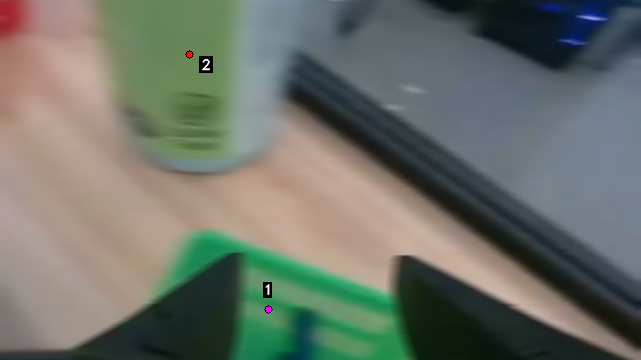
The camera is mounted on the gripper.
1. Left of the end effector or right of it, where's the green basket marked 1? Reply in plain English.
To bring the tool in line with the green basket marked 1, nudge it left.
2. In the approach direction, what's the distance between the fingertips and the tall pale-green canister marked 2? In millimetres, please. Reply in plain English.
Along where the gripper points, the separation between its tips and the tall pale-green canister marked 2 is 112 mm.
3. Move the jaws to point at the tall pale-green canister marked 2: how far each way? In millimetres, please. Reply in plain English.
You point straight at the tall pale-green canister marked 2 after moving 57 mm left and 50 mm up.
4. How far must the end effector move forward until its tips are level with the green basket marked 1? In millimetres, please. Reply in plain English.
The forward distance from the fingertips along the gripper's pointing direction to the green basket marked 1 is 75 mm.
